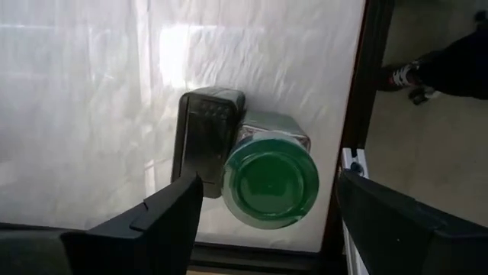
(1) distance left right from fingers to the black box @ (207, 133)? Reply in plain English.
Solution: Roughly 3.2 centimetres to the left for the black box @ (207, 133).
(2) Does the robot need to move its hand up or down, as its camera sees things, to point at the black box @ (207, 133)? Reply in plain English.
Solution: That's a move up.
